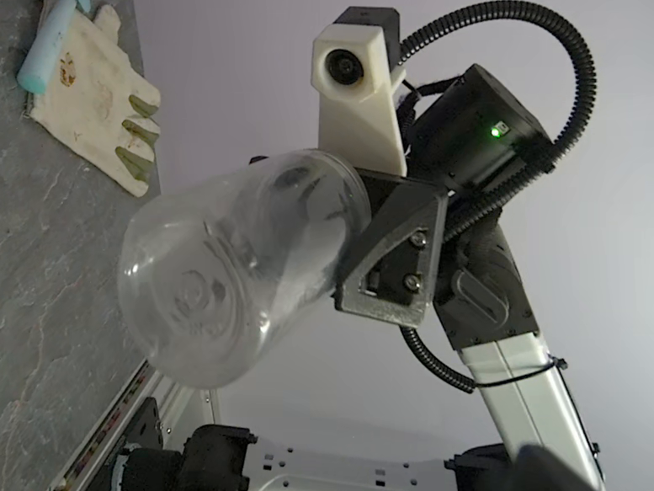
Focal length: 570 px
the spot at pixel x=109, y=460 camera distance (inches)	22.5
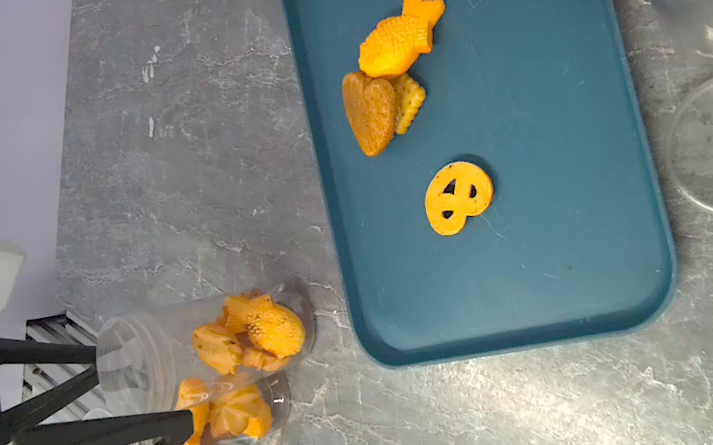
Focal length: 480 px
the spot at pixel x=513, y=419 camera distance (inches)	11.2
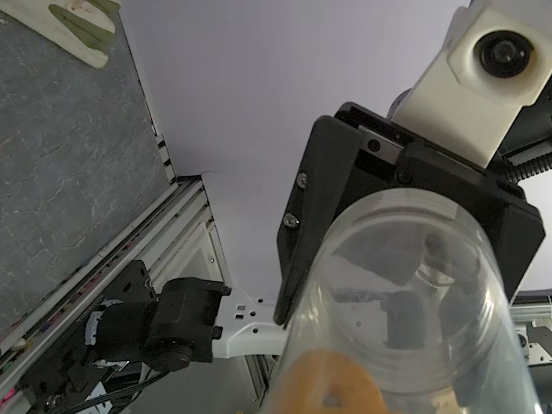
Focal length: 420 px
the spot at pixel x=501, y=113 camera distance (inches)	5.6
